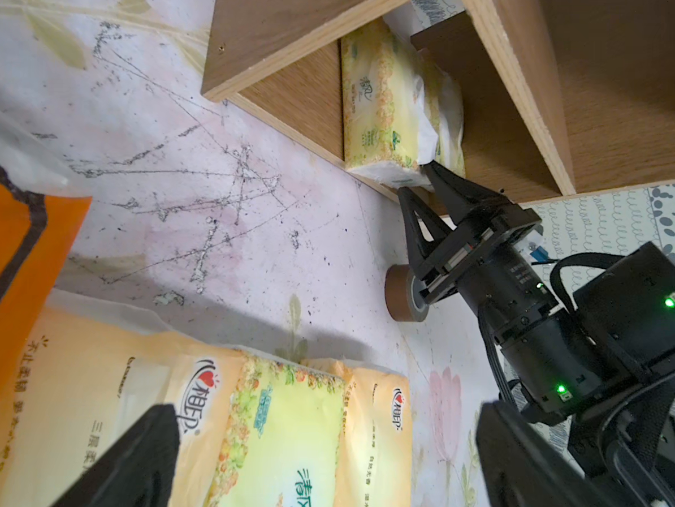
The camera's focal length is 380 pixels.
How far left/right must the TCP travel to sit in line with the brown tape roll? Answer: 7.6 centimetres right
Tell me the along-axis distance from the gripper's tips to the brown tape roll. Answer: 24.5 centimetres
